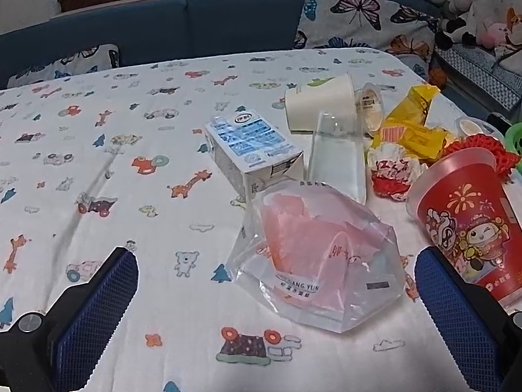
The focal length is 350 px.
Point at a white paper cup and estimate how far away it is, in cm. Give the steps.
Position in the image: (335, 97)
Edge pixels: (286, 113), (354, 96)
Span in pixels = √((354 - 286)² + (113 - 96)²) = 70 px
True span ≈ 8.3 cm
Distance from the camera = focal length · true span / span in pixels = 350 · 8.3 / 70 = 41.5 cm
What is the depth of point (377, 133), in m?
0.387
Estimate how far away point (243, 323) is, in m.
0.222
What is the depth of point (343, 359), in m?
0.195
